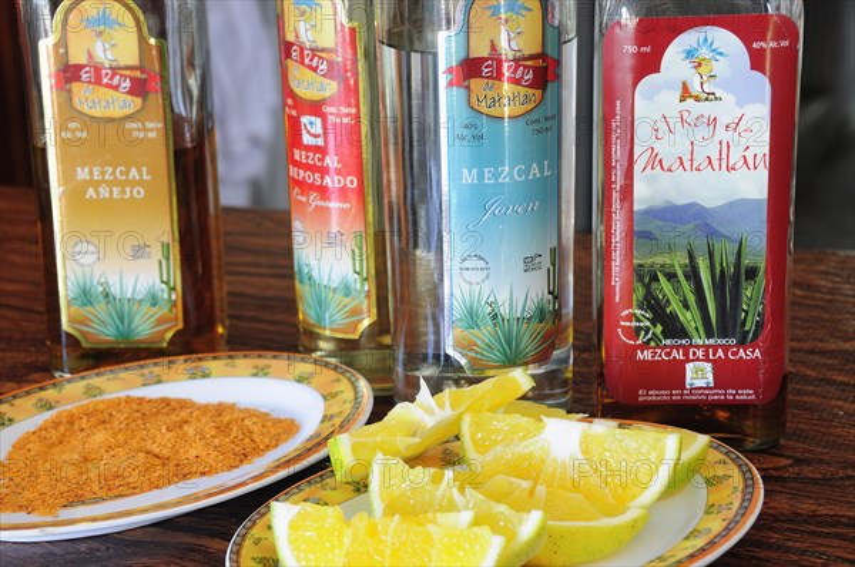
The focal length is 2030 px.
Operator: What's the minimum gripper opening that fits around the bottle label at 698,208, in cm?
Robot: Roughly 6.9cm.
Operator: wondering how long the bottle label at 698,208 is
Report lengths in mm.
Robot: It comes to about 142mm.
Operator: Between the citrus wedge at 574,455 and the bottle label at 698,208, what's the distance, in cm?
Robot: Close to 11.3cm.
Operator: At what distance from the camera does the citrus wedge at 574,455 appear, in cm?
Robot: About 69.1cm.
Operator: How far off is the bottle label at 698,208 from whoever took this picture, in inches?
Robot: 29.4in, roughly.
